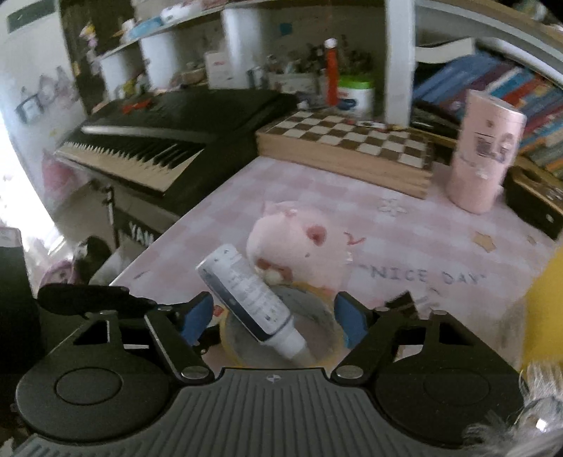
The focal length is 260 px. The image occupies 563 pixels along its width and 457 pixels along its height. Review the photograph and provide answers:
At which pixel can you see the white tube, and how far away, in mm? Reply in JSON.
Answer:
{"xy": [252, 299], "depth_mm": 171}

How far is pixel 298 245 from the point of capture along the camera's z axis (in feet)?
0.582

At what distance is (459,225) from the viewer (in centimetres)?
28.5

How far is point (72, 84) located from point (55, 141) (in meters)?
0.507

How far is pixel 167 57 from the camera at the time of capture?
2.504 ft

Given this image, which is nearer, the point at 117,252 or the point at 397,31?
the point at 397,31

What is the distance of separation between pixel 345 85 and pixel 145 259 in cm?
49.4

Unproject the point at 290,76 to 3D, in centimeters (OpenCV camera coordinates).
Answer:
(4.9, -40.7, 59.8)

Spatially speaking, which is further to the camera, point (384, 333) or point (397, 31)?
point (397, 31)

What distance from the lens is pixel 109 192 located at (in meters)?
1.034

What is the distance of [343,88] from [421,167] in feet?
0.918

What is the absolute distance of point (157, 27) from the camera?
0.620 meters

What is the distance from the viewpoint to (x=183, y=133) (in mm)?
500

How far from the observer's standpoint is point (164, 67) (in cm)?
77.2

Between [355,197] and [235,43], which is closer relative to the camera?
[355,197]

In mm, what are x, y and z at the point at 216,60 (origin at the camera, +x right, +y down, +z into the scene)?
(-155, -498, 628)

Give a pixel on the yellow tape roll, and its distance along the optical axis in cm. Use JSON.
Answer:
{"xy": [225, 330], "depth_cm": 18.3}

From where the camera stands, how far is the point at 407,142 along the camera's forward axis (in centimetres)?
36.1

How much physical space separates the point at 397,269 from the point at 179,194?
313 mm
